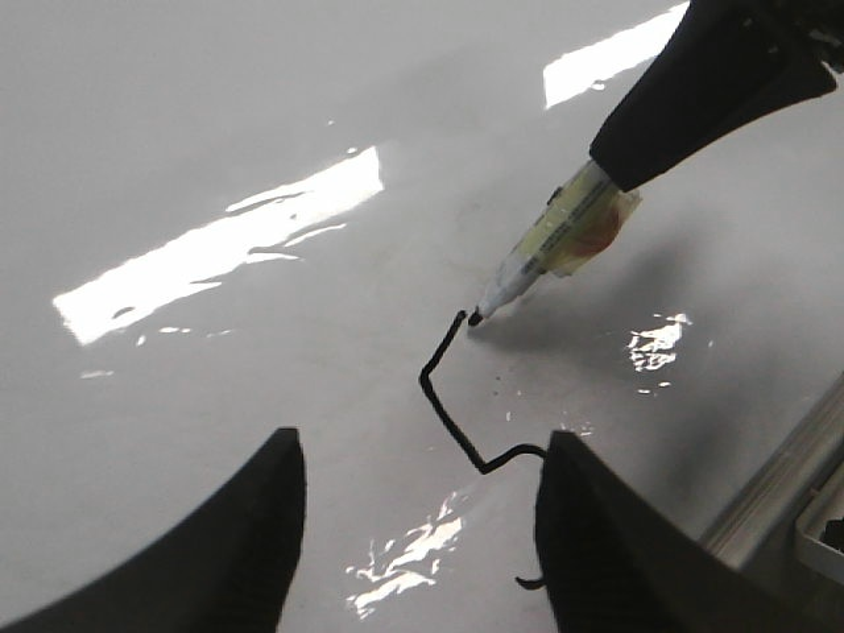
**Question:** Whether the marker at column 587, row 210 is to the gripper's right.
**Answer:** yes

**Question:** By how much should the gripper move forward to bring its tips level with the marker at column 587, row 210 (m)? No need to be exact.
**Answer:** Approximately 0.13 m.

